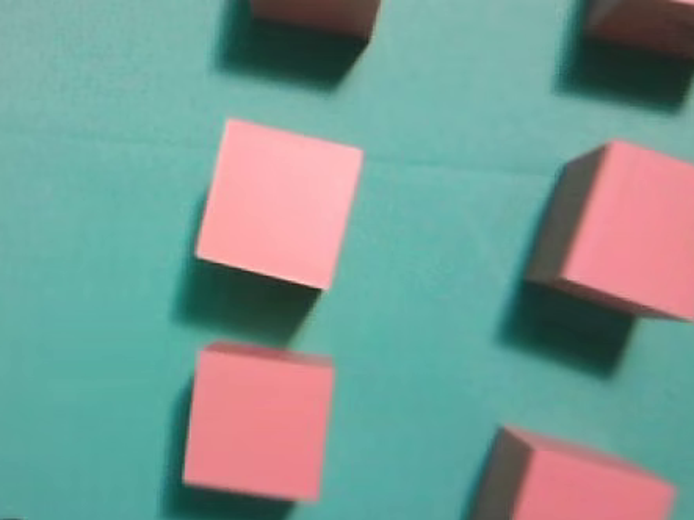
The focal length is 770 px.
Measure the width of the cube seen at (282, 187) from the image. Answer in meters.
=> 0.029
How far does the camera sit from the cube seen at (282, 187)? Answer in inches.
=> 6.4
